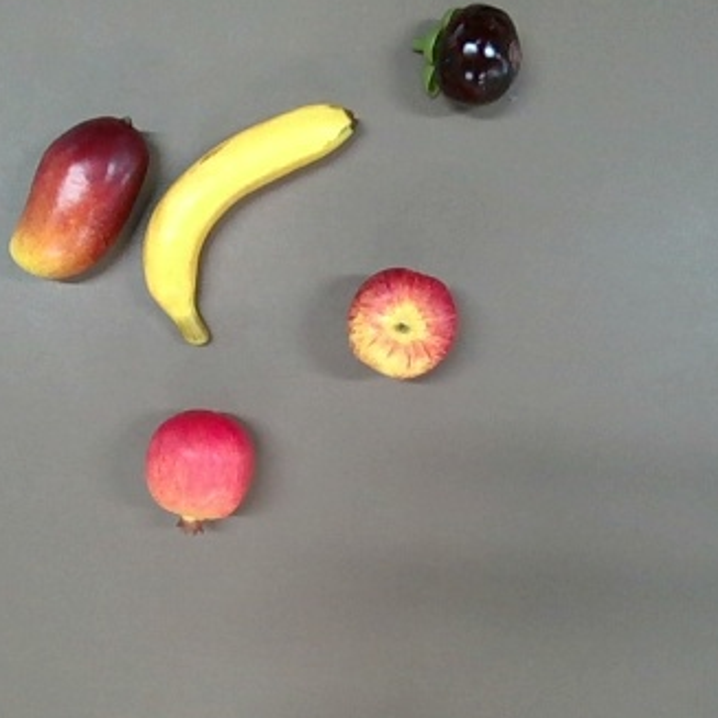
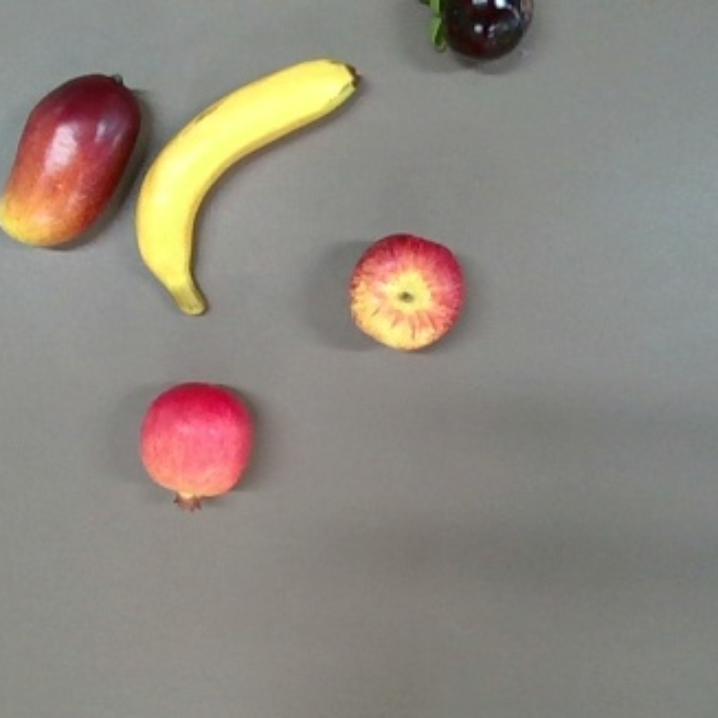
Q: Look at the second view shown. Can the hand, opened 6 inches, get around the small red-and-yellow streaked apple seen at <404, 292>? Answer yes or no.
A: Yes.
